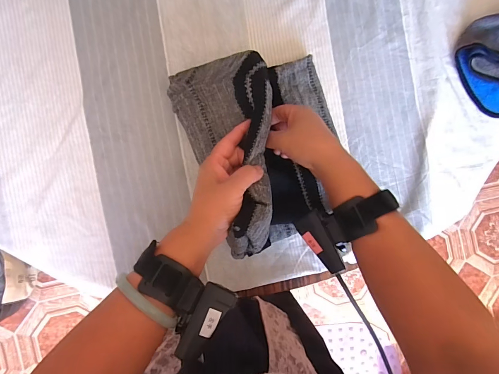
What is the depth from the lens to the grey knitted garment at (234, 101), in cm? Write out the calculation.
Edge pixels: (232, 54), (292, 234)
Actual size across the line of sight ~ 22.0 cm
Apparent size = sqrt((292 - 232)**2 + (234 - 54)**2) = 190 px
Focal length ~ 310 px
Distance = focal length * actual size / apparent size = 310 * 22.0 / 190 = 35.9 cm
